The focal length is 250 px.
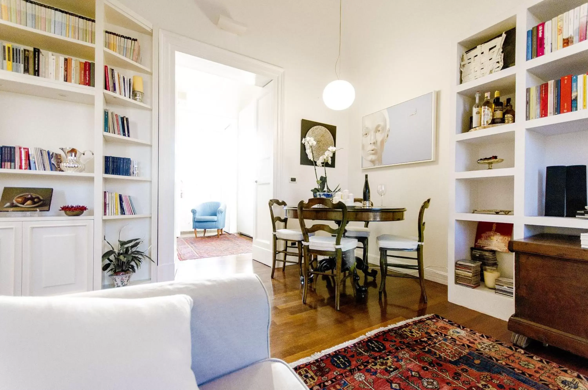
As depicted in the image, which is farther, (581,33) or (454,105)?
(454,105)

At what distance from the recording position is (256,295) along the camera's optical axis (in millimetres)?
803

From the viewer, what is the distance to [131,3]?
2.50 metres

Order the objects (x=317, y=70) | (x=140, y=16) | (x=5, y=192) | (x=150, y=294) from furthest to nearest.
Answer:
(x=317, y=70)
(x=140, y=16)
(x=5, y=192)
(x=150, y=294)

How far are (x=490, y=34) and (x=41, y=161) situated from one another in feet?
12.7

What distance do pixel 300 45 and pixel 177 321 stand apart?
12.8 feet

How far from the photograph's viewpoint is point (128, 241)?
2.27m

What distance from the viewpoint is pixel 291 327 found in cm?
177

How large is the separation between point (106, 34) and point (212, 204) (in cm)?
438

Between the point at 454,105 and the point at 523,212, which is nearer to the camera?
the point at 523,212

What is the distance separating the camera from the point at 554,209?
1.78 metres

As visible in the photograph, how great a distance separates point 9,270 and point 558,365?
353 centimetres

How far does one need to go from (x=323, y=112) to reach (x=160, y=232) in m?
2.78

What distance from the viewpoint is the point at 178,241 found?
17.9 ft

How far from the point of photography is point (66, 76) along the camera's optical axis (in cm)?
205

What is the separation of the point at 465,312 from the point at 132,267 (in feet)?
9.65

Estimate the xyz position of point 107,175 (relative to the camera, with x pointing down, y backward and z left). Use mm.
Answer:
(-176, -2209, 1647)

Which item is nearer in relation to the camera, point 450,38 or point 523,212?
point 523,212

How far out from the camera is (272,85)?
350 centimetres

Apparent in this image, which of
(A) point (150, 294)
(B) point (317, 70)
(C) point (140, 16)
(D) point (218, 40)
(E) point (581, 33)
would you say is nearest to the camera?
(A) point (150, 294)

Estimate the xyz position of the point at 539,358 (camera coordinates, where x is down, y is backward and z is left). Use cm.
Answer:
(96, -146, -144)

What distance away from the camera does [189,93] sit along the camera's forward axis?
5.22 m

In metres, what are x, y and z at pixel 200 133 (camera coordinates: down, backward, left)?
(-1.62, -6.58, 2.46)
